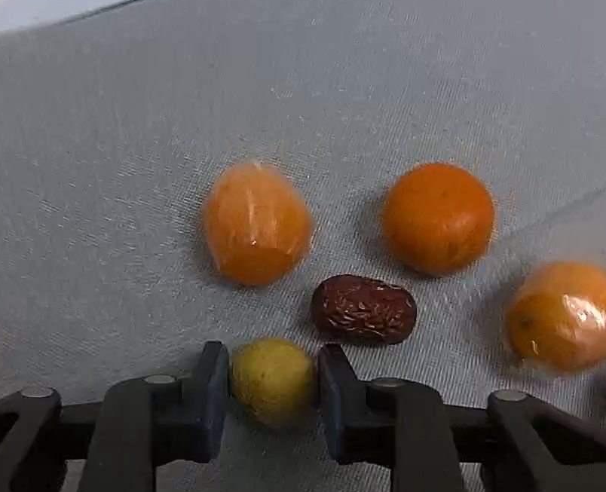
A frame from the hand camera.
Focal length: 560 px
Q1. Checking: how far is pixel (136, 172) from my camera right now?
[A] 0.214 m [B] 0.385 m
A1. [A]

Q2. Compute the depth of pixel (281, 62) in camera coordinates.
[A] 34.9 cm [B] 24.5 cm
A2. [B]

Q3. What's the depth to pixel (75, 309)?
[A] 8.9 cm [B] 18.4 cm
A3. [B]

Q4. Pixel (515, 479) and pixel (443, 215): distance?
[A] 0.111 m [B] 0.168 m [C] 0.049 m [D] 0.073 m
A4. [A]

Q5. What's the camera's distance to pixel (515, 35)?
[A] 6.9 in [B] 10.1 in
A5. [B]

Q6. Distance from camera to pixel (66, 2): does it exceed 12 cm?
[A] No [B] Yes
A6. [B]

